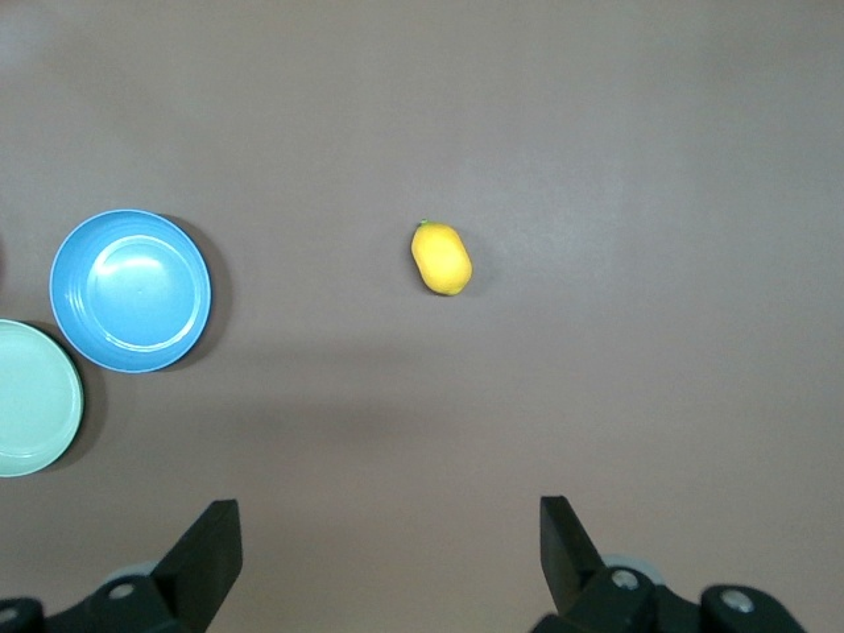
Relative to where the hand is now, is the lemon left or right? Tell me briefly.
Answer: Measured against the claw, the lemon lies right.
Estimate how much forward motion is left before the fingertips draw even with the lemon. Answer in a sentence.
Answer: Ignoring sideways offset, the lemon is ahead of the fingertips along the gripper's axis by 41.9 centimeters.
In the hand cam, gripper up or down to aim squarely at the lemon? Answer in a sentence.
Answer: To aim directly at the lemon, the end effector must shift, in its own camera frame, up.
